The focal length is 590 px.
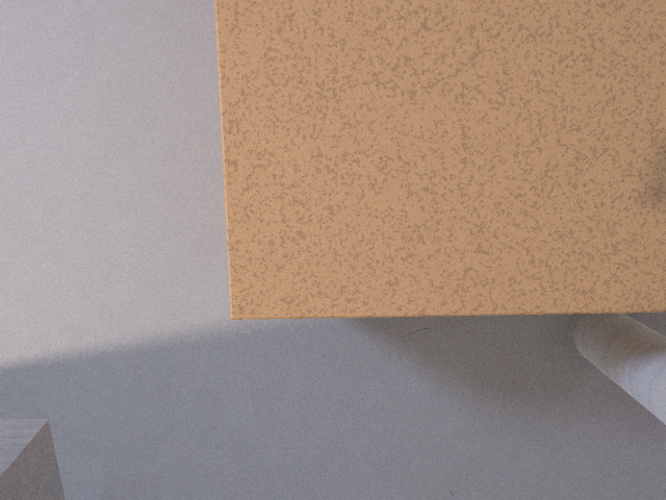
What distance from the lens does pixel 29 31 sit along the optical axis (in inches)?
10.82

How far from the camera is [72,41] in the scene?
0.275 metres

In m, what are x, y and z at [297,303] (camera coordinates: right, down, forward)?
(-0.012, 0.018, 0.194)

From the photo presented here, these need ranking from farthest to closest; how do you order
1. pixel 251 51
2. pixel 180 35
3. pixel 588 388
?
pixel 588 388, pixel 180 35, pixel 251 51

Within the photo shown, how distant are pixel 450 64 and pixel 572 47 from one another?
38 mm

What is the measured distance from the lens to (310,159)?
187 millimetres

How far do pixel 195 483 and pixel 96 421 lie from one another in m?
0.061

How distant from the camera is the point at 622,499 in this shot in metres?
0.307

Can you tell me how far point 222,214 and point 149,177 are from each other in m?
0.039

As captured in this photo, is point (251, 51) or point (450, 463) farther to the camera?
point (450, 463)

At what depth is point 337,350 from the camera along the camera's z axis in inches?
11.68

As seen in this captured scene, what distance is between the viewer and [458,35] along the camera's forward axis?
180 mm

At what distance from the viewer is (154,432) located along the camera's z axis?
0.305 metres

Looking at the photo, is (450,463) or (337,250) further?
(450,463)

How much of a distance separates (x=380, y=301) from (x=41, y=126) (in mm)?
194

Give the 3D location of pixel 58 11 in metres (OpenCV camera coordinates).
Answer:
(-0.128, -0.111, 0.273)

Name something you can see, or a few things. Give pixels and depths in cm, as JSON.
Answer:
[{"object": "cylinder", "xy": [626, 356], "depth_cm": 24.2}]

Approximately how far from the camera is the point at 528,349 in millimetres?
295
